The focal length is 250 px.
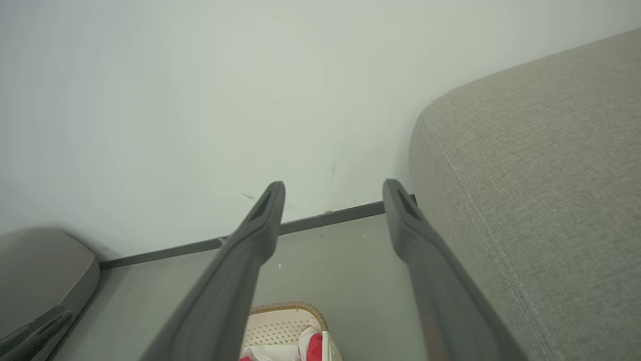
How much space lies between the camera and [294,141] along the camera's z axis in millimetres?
543

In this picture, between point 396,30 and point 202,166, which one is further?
point 202,166

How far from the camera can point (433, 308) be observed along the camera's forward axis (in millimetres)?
61

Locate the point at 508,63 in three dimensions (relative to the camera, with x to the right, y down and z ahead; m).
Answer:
(0.310, -0.191, 0.399)

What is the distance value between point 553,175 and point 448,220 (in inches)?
3.91

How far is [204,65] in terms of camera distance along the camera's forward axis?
44.9 centimetres

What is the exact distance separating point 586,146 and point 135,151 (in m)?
0.78

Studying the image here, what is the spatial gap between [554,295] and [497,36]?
39.4 centimetres

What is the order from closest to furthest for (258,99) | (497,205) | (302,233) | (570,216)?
(570,216)
(497,205)
(258,99)
(302,233)

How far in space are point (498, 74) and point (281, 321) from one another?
52.9 centimetres

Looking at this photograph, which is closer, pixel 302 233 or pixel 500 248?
pixel 500 248

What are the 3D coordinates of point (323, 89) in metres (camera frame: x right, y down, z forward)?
(0.006, -0.167, 0.463)

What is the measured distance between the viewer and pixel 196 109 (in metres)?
0.51

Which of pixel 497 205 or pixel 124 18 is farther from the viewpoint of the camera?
pixel 124 18

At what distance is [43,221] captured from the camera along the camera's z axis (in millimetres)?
818

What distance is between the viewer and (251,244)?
7.8cm

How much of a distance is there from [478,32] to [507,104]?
17.5 centimetres

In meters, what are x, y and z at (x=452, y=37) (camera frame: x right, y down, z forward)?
(0.209, -0.224, 0.384)

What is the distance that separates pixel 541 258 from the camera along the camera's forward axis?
166 millimetres

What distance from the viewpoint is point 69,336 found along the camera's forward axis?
30.73 inches

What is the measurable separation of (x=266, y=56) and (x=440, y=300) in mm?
460

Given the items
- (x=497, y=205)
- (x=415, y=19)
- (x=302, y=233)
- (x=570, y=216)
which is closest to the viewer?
(x=570, y=216)

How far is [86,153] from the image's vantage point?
61.4 centimetres
